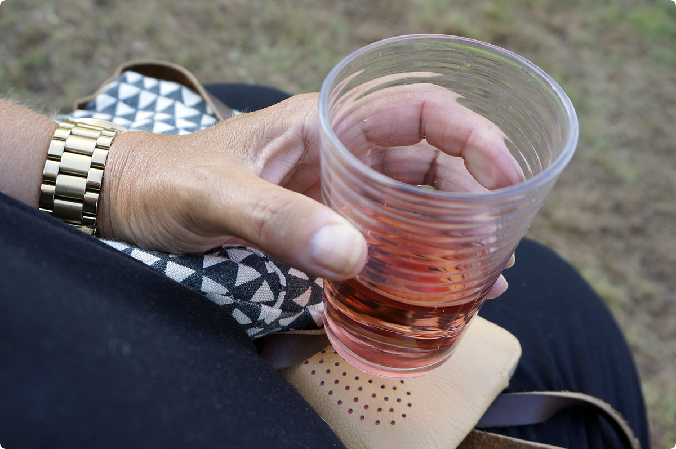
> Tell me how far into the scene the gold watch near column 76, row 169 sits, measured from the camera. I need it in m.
0.308 m, roughly.
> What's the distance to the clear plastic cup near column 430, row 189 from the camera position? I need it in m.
Around 0.283 m.
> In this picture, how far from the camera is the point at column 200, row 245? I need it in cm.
It's 29.5 cm away.
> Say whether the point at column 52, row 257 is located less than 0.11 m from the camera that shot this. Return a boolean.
false
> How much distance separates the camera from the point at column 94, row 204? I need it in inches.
Roughly 12.1 in from the viewpoint.
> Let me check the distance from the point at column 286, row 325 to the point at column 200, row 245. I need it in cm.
About 4.7 cm, straight-line.
